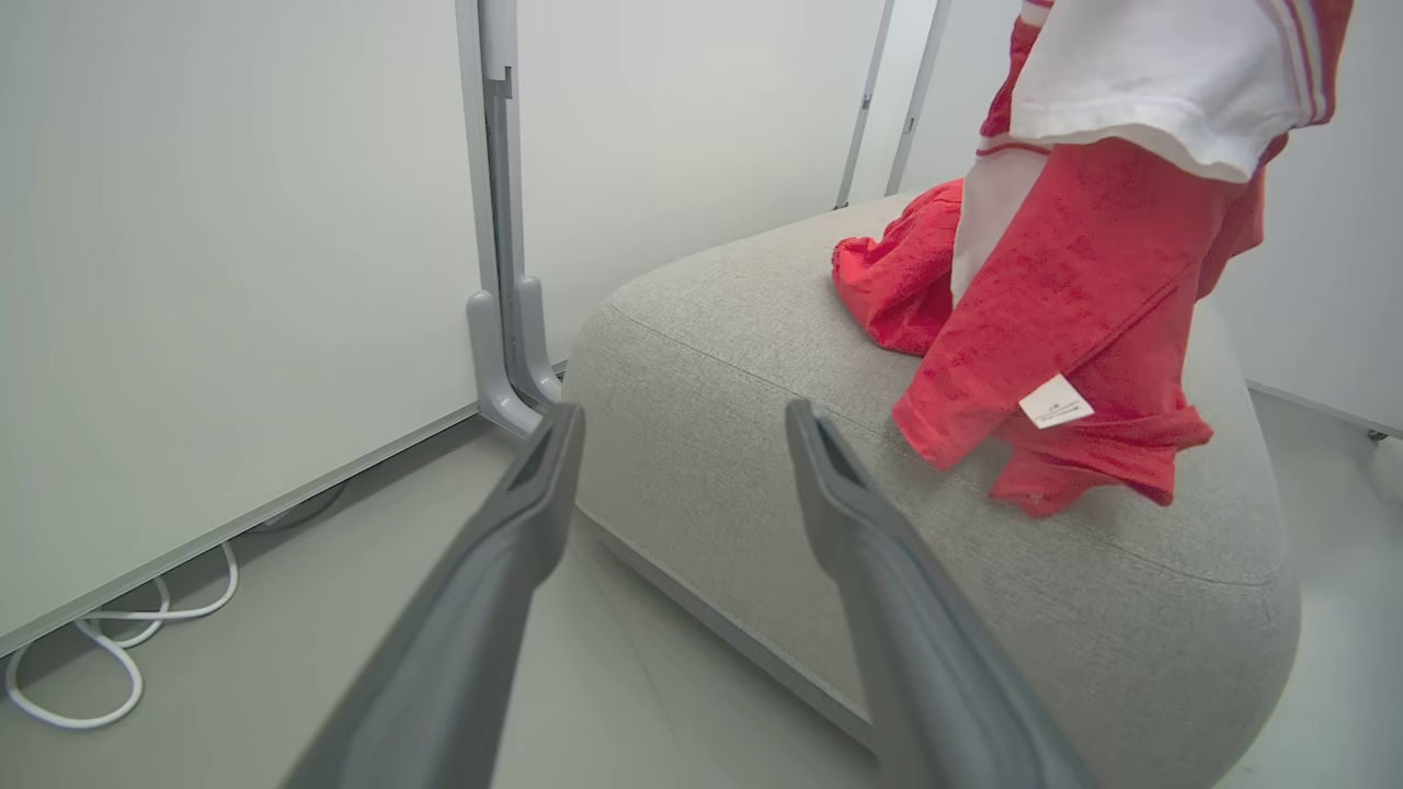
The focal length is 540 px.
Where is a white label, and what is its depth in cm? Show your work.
Pixel: (1054, 407)
Edges: (1034, 423), (1077, 391)
Size in pixels = sqrt((1077 - 1034)^2 + (423 - 391)^2) = 54 px
Actual size ≈ 2.6 cm
Depth = focal length * actual size / size in pixels = 540 * 2.6 / 54 = 26.0 cm
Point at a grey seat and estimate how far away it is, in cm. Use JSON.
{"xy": [1132, 595], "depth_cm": 27.6}
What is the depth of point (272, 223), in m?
0.476
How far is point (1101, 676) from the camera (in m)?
0.284
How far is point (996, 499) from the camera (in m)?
0.310
